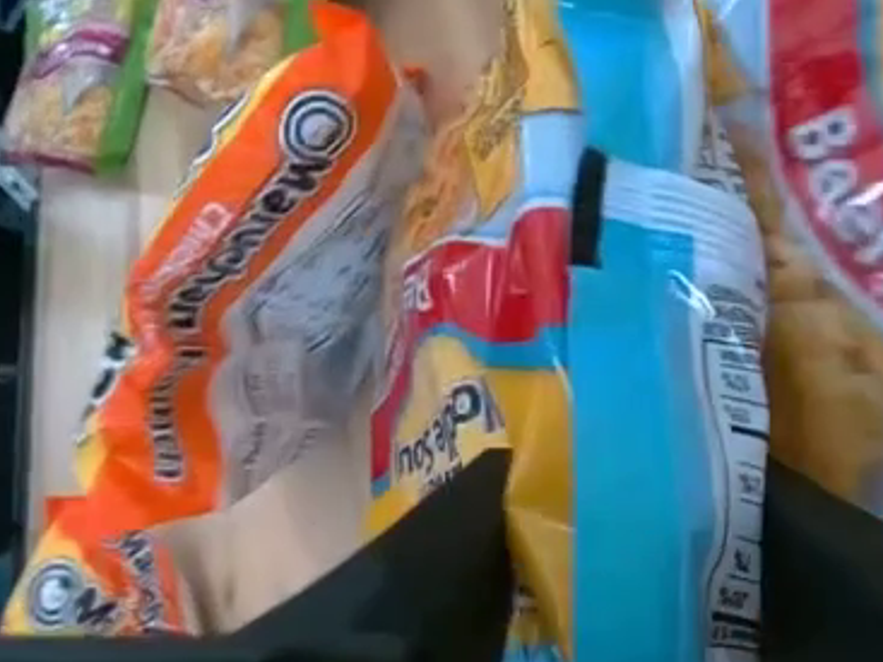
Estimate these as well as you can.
Hit the orange-red Maruchan noodle packet at (x=236, y=359) from its right side, as seen in the image: would it move toward the picture's middle?
No
Laying a cloth over one half of the frame, left or right, which half leaves the orange-red Maruchan noodle packet at (x=236, y=359) covered?
Left
